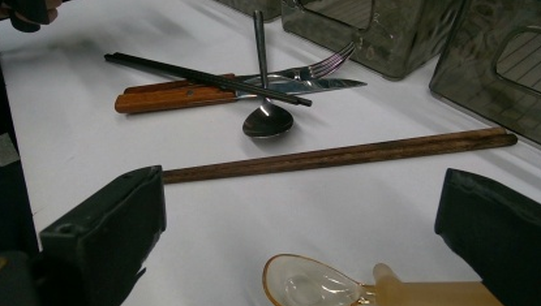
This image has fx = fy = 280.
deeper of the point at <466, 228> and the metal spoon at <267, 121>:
The metal spoon at <267, 121>
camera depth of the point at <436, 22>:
21.3 cm
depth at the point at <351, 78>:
23.6 cm
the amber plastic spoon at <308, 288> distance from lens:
13.2 cm
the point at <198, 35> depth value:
32.6 cm
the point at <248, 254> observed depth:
14.7 cm
